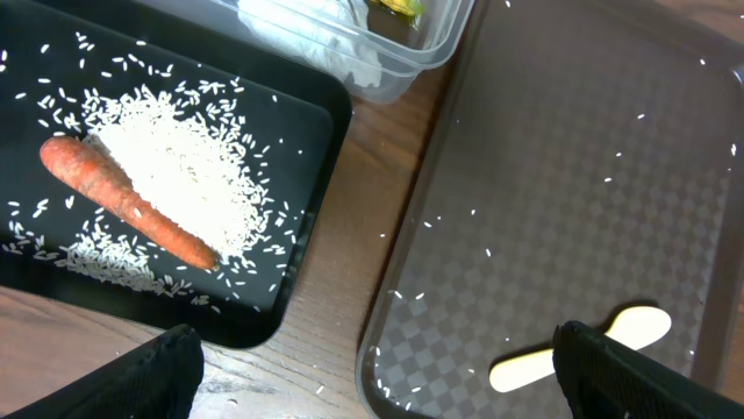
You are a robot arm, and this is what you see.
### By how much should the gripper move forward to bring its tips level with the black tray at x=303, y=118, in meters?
0.217 m

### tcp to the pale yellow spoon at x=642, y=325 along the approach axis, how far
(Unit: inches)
6.6 in

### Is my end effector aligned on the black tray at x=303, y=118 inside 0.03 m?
no

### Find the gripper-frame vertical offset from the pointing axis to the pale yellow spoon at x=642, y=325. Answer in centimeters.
down 15.1 cm

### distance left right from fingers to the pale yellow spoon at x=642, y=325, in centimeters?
right 22.4 cm

